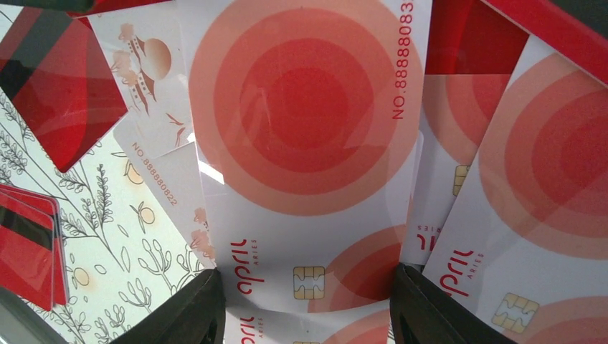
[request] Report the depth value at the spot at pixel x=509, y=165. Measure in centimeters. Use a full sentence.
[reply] Along the camera's viewing axis, the spot at pixel x=509, y=165 is 7.9 cm out.
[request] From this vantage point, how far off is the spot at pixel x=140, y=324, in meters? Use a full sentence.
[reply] The camera sees the spot at pixel x=140, y=324 at a depth of 0.060 m.
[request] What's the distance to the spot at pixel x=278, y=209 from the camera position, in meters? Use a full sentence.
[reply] Looking through the camera, the spot at pixel x=278, y=209 is about 0.082 m away.
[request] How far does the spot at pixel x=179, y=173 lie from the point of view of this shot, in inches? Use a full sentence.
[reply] From where the picture was taken, the spot at pixel x=179, y=173 is about 4.3 in away.
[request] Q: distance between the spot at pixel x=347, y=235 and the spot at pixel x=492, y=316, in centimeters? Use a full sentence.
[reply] A straight line from the spot at pixel x=347, y=235 to the spot at pixel x=492, y=316 would be 5.1 cm long.
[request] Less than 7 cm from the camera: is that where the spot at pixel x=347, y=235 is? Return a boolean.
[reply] false
